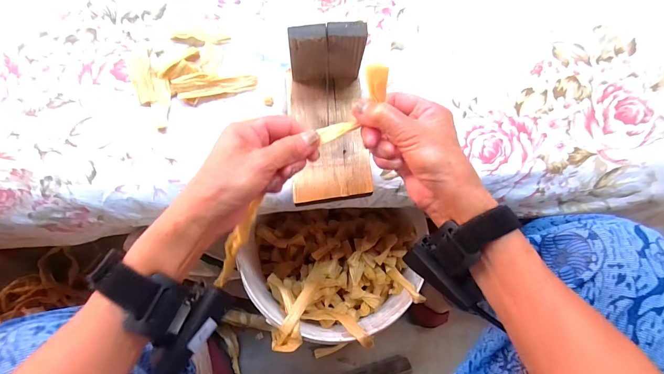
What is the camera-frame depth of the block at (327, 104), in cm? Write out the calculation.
Edges: (326, 22), (333, 200)
Actual size across the line of sight ≈ 18.7 cm
Size in the image = √((333 − 326)² + (200 − 22)²) = 178 px
Focal length ≈ 320 px
Distance from the camera = focal length × actual size ÷ size in the image = 320 × 18.7 ÷ 178 = 33.6 cm
